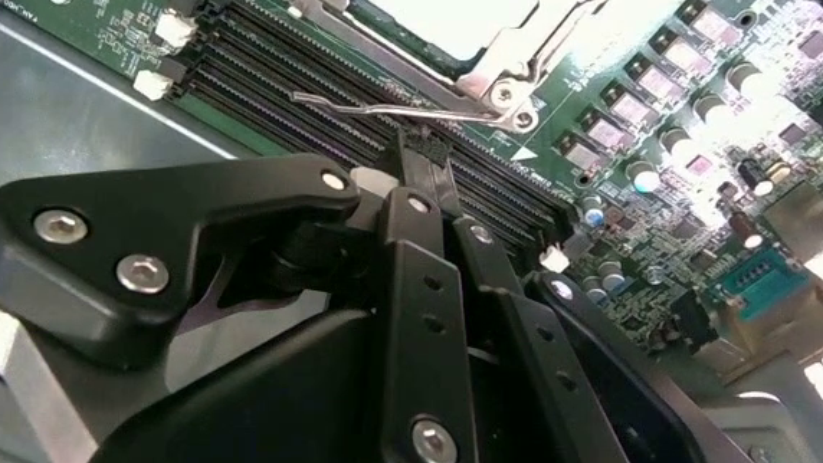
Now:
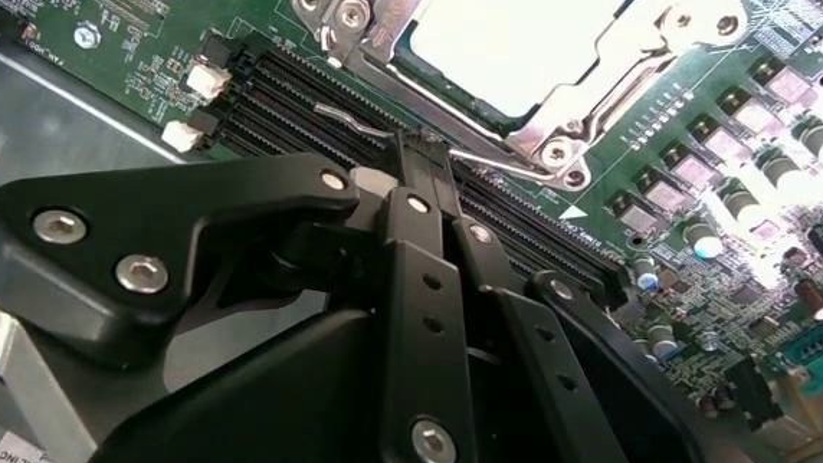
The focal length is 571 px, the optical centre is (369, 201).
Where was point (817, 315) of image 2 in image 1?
[747, 243]
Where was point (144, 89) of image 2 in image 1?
[116, 44]
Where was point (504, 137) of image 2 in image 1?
[455, 80]
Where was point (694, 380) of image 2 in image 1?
[643, 314]
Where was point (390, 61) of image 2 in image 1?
[346, 8]
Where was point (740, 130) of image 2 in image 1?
[672, 69]
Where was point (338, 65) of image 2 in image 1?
[299, 15]
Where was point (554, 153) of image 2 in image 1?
[502, 94]
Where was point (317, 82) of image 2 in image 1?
[279, 32]
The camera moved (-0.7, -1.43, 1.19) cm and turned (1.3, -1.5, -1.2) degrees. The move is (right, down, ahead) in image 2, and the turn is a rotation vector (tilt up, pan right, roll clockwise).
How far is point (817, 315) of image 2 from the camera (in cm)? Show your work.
In image 1: (747, 243)
Lens distortion: small
Without the rotation = (747, 243) rotated by (-1.3, 1.5, 1.2) degrees = (769, 265)
Disparity in y = 265 - 315 = -50 px
Pixels from centre = 265 - 201 = 64 px
Depth = (focal length * move down - pixels from centre * move ahead) / disparity = (571 * (-1.43) - 64 * 1.19) / (-50) = (-816.53 - 76.16) / (-50) = -892.69 / (-50) = 17.9 cm
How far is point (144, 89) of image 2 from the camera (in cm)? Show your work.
In image 1: (116, 44)
Lens distortion: small
Without the rotation = (116, 44) rotated by (-1.3, 1.5, 1.2) degrees = (138, 54)
Disparity in y = 54 - 89 = -35 px
Pixels from centre = 54 - 201 = -147 px
Depth = (focal length * move down - pixels from centre * move ahead) / disparity = (571 * (-1.43) - (-147) * 1.19) / (-35) = (-816.53 - (-174.93)) / (-35) = -641.6 / (-35) = 18.3 cm
